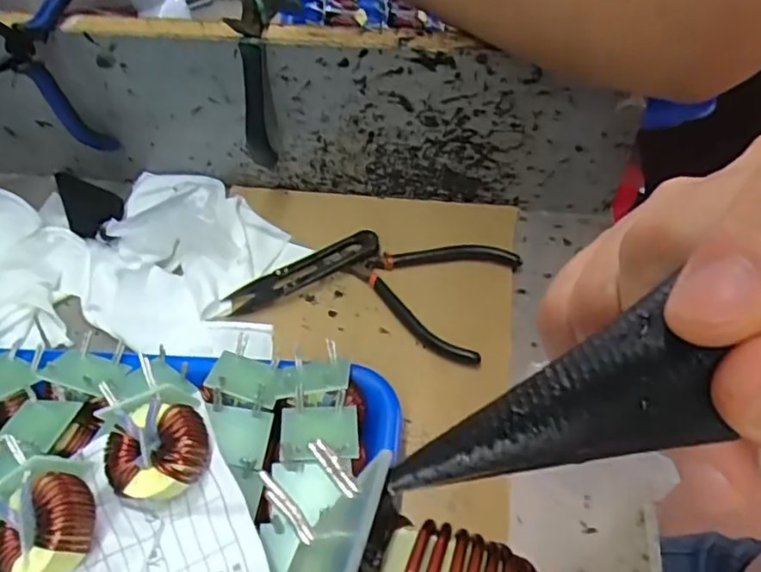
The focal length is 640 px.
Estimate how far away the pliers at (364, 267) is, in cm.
39.9
